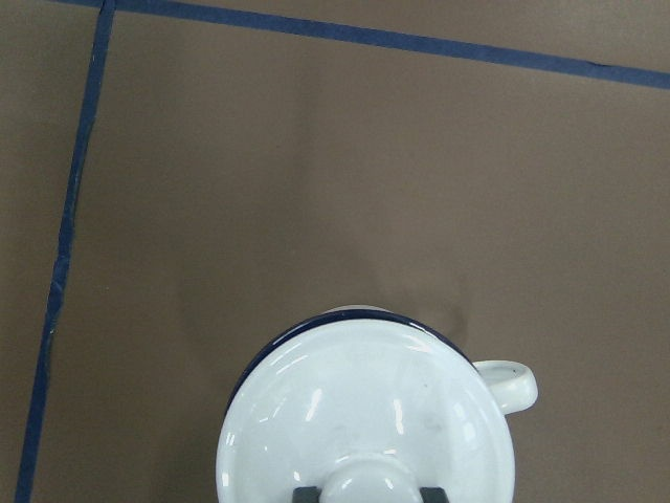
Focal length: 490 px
viewer distance to the white round knobbed lid at 355,419: 16 cm
closer: pixel 312,387 or pixel 32,128: Pixel 312,387
pixel 32,128 → the white round knobbed lid at 355,419 length: 27 cm
pixel 290,289 depth: 29 cm
depth of pixel 282,258: 29 cm
